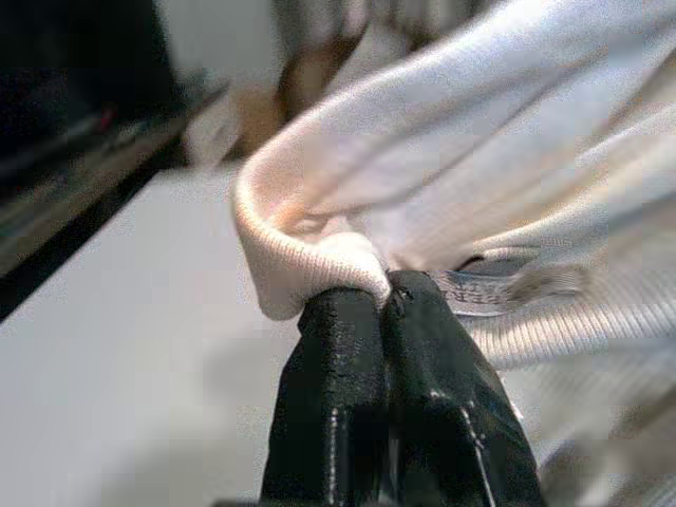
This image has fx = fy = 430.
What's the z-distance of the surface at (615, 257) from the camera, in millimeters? 90 mm, roughly.
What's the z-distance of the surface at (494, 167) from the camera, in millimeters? 100 mm, roughly.
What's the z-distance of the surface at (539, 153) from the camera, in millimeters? 97 mm, roughly.
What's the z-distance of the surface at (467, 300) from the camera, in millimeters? 106 mm, roughly.
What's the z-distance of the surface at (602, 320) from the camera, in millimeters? 86 mm, roughly.
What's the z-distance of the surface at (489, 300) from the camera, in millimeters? 104 mm, roughly.
